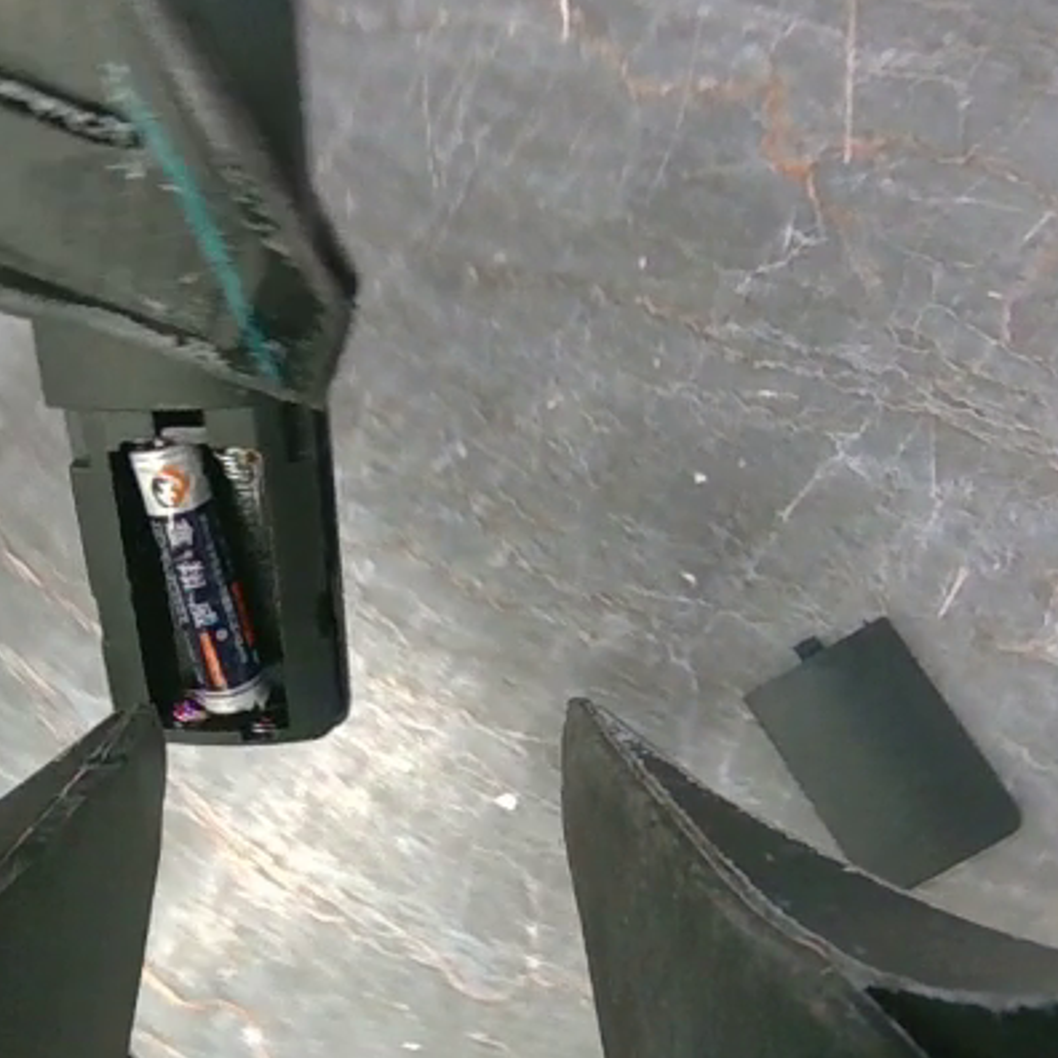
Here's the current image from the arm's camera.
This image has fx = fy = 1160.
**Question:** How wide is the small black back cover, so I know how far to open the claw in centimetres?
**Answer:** approx. 3.7 cm

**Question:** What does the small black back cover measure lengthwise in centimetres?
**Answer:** approx. 6.0 cm

